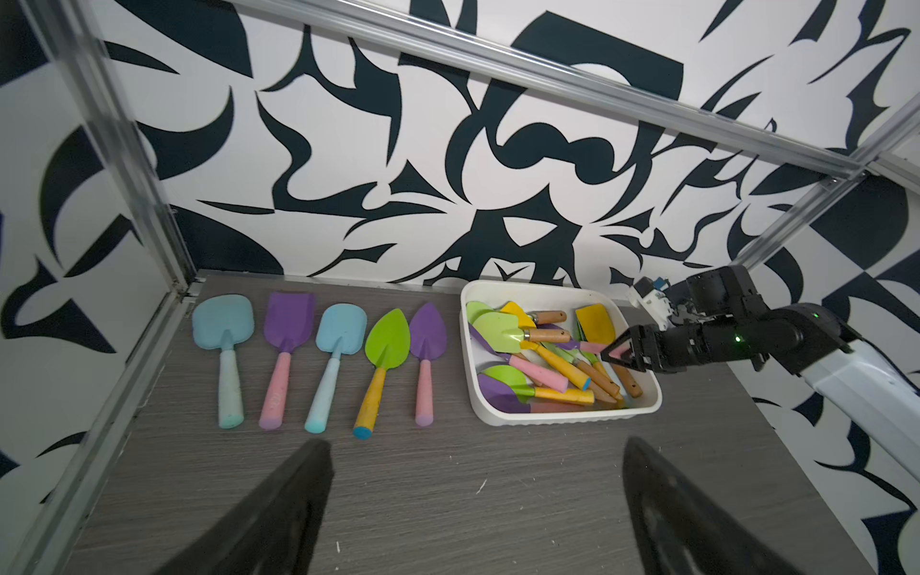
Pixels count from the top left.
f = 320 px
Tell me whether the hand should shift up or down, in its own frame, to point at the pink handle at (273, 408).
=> down
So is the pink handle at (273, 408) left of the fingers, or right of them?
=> left
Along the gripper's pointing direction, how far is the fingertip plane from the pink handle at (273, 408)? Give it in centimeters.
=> ~23.4 centimeters
